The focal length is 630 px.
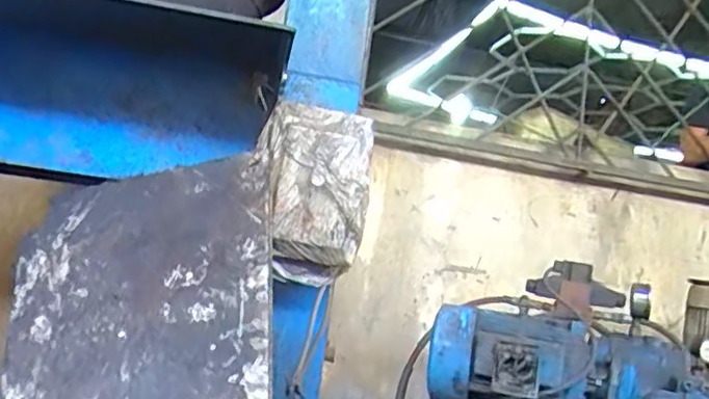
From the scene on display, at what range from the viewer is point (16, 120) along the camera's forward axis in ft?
3.605

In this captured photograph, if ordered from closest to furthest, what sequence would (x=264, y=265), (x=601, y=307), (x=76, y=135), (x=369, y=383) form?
1. (x=264, y=265)
2. (x=76, y=135)
3. (x=601, y=307)
4. (x=369, y=383)

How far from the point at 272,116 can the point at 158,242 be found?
290 mm

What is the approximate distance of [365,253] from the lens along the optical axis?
168.0 centimetres

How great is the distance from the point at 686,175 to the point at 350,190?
156.3 centimetres

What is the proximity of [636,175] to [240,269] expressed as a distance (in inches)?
58.45

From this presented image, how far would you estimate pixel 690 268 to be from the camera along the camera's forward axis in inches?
83.67

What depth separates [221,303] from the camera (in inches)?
39.64

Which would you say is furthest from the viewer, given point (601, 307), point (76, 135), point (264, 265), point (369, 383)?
point (369, 383)

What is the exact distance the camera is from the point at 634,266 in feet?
6.861

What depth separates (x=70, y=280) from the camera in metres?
1.084

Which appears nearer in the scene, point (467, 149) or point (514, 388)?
point (514, 388)

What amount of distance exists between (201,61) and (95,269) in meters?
0.409

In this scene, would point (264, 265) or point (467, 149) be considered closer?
point (264, 265)

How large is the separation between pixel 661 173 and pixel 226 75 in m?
1.603

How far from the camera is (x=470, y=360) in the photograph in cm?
112.2

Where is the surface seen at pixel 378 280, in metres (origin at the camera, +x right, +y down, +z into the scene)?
(0.067, 0.223, 1.741)

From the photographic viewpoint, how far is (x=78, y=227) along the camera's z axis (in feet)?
3.655

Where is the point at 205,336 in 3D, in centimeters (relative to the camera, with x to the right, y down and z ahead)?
(-23.7, 21.7, 100.2)

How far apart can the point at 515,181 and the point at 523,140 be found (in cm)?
12.5

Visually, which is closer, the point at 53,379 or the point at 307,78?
the point at 53,379

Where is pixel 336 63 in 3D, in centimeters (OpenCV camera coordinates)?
(-3.4, -25.7, 119.4)

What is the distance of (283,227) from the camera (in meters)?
1.081
